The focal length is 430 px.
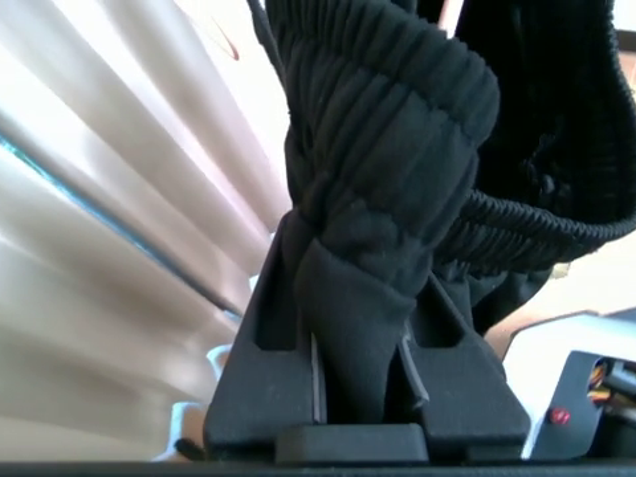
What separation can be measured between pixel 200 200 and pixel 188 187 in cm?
5.6

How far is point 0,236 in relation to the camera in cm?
67.4

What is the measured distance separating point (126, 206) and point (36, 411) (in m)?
0.439

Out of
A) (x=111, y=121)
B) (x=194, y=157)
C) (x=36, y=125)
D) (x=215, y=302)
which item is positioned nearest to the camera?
(x=36, y=125)

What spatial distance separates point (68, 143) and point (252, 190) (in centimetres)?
58.3

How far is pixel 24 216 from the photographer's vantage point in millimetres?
687

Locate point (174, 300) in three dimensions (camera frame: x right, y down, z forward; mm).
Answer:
(-353, 151, 1048)

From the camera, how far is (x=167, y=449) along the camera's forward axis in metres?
1.230

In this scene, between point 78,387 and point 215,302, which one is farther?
point 215,302

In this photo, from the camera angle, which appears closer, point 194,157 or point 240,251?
point 194,157

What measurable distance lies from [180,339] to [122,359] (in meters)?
0.249

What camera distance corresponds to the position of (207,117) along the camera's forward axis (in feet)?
3.187

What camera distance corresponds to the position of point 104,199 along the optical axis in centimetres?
77.9

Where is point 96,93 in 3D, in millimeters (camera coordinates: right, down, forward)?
(-377, -246, 720)

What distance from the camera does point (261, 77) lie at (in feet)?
3.586

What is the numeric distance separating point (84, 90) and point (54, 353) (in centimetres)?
49.4

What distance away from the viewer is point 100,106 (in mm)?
740

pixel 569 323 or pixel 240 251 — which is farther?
pixel 240 251

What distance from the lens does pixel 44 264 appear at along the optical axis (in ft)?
2.474

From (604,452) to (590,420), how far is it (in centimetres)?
7.1

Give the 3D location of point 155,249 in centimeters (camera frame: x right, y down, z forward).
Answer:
(-35.1, 2.4, 92.2)

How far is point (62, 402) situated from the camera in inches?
34.29

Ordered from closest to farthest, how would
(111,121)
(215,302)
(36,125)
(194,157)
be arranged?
(36,125)
(111,121)
(194,157)
(215,302)
